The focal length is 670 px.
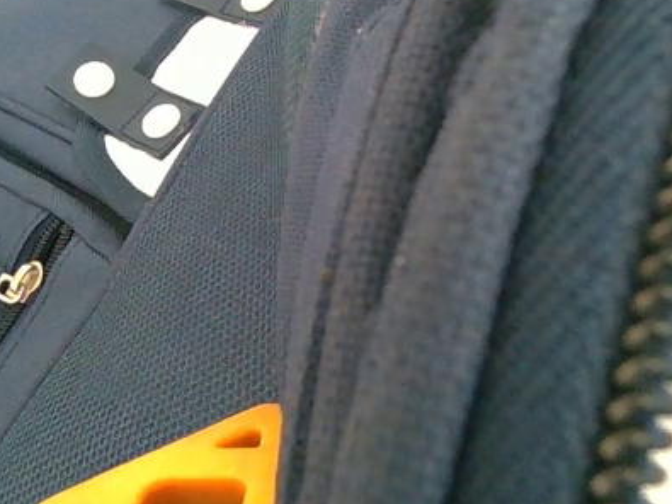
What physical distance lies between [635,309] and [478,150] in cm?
1.5

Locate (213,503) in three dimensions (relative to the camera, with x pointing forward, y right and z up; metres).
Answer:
(0.072, -0.013, -0.026)

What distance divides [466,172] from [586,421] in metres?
0.019

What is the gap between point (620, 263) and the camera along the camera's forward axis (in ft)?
0.154

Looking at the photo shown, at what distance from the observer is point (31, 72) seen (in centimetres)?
24.0

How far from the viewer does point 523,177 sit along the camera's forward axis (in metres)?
0.049

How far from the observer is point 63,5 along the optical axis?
0.251 meters

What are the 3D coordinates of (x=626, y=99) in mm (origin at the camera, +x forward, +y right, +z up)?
(47, 21, 11)

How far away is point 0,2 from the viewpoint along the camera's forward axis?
25.2 cm

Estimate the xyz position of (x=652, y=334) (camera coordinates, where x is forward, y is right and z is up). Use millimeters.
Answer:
(46, 21, -5)

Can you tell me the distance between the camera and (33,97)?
0.235 m

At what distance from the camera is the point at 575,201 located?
0.048 metres

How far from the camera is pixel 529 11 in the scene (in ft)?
0.162

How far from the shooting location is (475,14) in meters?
0.055

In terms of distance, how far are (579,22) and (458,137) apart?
12 millimetres
